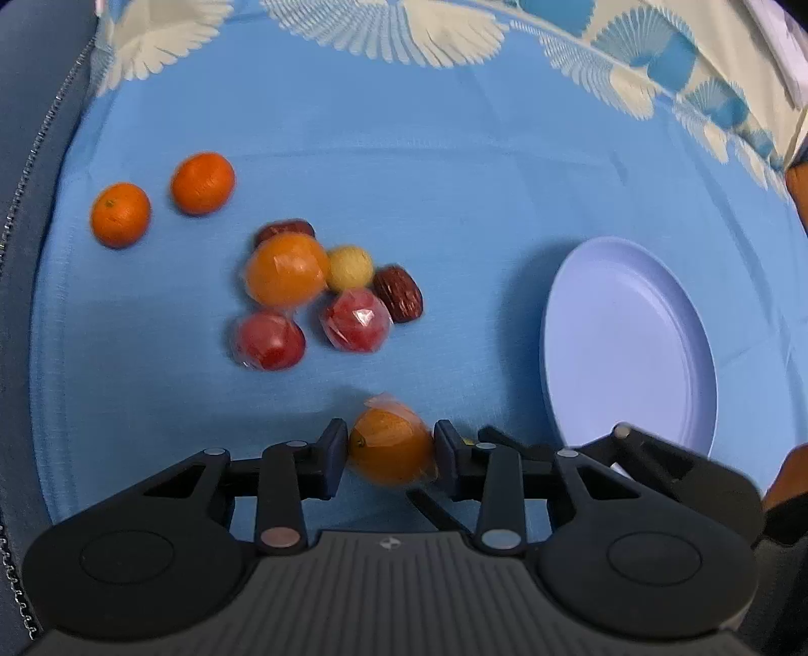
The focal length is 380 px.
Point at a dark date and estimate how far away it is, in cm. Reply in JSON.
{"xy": [399, 294], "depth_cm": 20.0}
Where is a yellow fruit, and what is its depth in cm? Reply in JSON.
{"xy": [350, 268], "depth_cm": 19.0}
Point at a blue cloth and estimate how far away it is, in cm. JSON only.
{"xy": [430, 177], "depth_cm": 24.4}
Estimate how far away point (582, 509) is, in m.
0.064
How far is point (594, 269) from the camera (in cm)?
24.8
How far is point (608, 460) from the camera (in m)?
0.143
